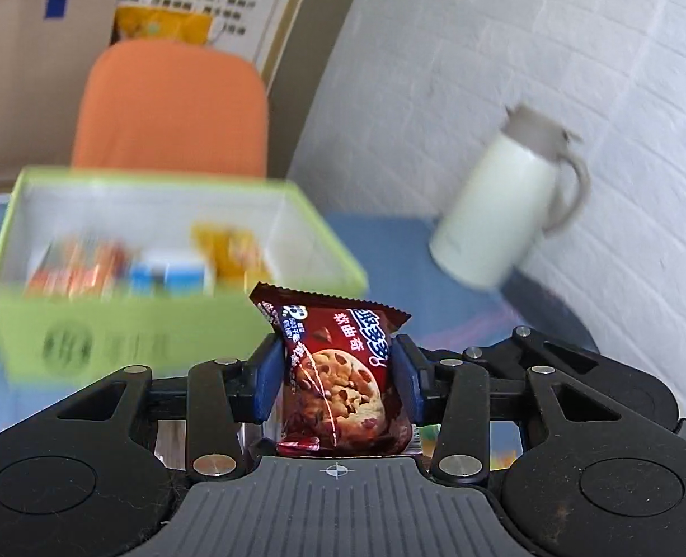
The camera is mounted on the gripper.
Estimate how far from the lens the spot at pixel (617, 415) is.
0.072 m, roughly.
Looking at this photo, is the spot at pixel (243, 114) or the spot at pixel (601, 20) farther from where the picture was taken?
Probably the spot at pixel (243, 114).
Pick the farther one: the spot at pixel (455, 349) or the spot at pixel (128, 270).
It's the spot at pixel (455, 349).
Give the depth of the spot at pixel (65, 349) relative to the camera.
Close to 0.238 m.
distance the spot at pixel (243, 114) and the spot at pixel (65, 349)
About 0.602 m apart.
